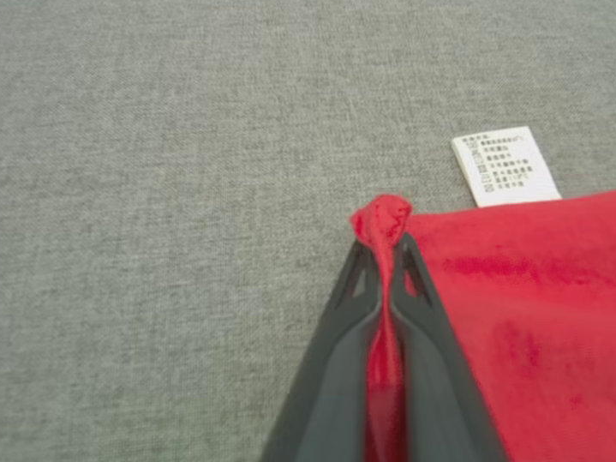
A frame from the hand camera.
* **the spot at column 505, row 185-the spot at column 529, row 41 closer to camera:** the spot at column 505, row 185
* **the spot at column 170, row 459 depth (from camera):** 9.2 cm
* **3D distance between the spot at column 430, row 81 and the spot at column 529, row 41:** 4.7 cm
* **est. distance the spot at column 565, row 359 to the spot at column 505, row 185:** 5.0 cm
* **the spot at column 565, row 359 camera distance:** 8.9 cm
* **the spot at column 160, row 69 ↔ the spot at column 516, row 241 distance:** 12.6 cm
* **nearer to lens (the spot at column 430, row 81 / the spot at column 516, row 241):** the spot at column 516, row 241
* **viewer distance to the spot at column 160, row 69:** 14.6 cm
